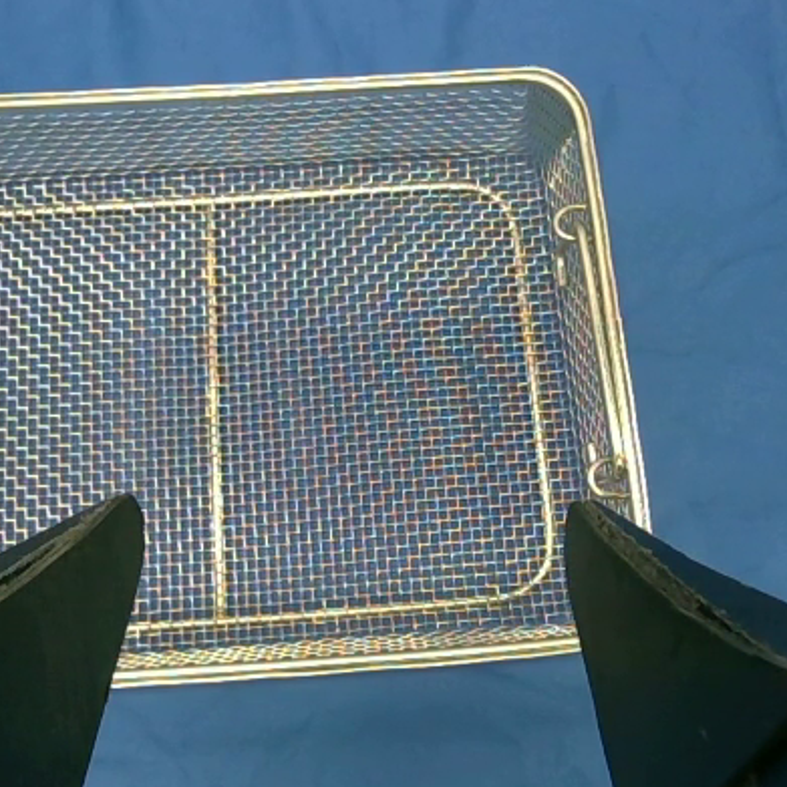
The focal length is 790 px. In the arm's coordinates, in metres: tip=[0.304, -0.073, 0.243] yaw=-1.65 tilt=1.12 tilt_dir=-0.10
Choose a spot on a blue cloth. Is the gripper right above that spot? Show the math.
Blue cloth: at (447, 781)
Where the gripper would land: (363, 574)
Gap right in the image ≈ 0.038 m
Gap up in the image ≈ -0.090 m
Image right, in the arm's axes = (cos(yaw), sin(yaw)) = (cos(-1.65), sin(-1.65)) = (-0.079, -0.997)
Image up, in the arm's axes = (-sin(yaw), cos(yaw)) = (0.997, -0.079)
Move = gap right · image right + gap up · image up = 0.038 · (-0.079, -0.997) + (-0.090) · (0.997, -0.079) = (-0.093, -0.031) m
New position = tip + move = (0.304, -0.073) + (-0.093, -0.031) = (0.211, -0.104) m
Distance to move = √((-0.093)² + (-0.031)²) = 0.098 m
Lined up (within 0.02 m)? 0.098 ≥ 0.02, so no
